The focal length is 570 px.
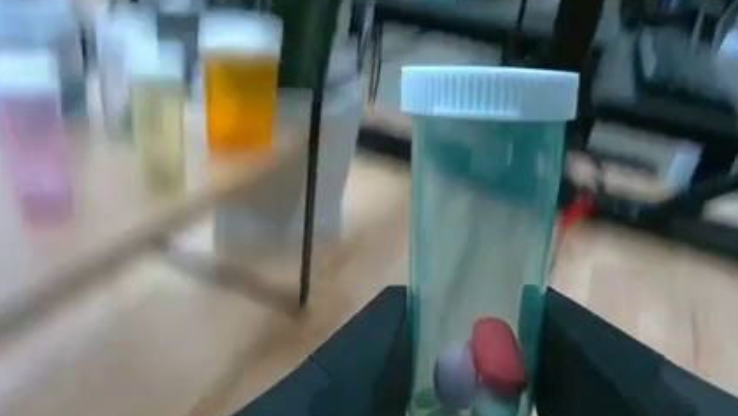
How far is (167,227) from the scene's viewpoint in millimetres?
273

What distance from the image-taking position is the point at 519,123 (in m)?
0.080

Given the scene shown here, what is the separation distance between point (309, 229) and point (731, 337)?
37.3 centimetres

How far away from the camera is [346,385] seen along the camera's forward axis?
0.067 meters

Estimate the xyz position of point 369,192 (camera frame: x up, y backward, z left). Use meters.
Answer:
(0.017, -0.626, -0.001)

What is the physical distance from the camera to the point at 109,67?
1.103 ft

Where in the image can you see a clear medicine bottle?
[486, 258]

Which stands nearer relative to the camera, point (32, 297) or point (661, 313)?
point (32, 297)

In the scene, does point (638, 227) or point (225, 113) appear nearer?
point (225, 113)

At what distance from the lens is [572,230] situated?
0.601 metres

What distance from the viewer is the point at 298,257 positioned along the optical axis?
505mm

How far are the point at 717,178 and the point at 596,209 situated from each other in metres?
0.127

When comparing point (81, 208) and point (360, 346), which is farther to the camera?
point (81, 208)

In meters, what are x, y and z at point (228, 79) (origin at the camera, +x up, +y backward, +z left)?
(0.071, -0.323, 0.077)

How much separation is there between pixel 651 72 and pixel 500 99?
93.3 centimetres

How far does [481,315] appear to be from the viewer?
0.089 metres

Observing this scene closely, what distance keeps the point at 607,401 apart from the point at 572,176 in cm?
68.3

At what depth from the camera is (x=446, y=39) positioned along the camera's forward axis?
0.917 meters
